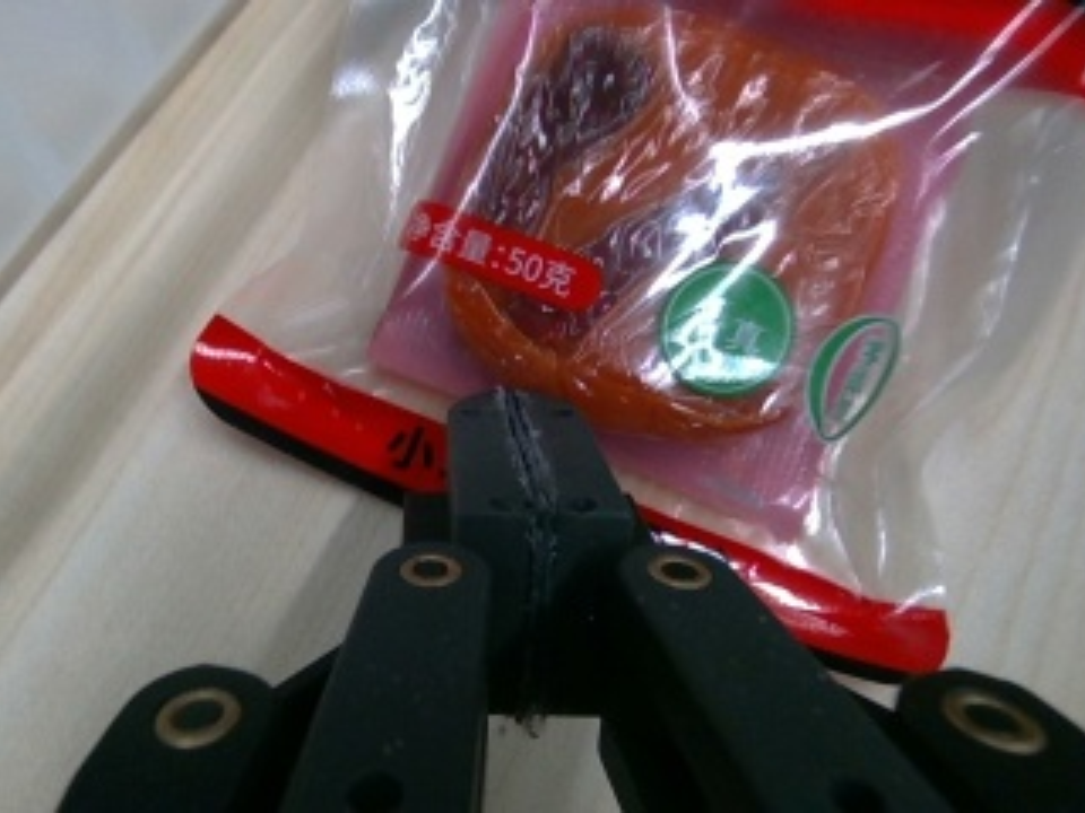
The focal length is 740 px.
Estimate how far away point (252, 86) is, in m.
0.142
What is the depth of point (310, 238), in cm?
13.0
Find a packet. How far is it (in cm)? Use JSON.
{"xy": [700, 215], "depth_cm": 10.1}
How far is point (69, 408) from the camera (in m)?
0.118
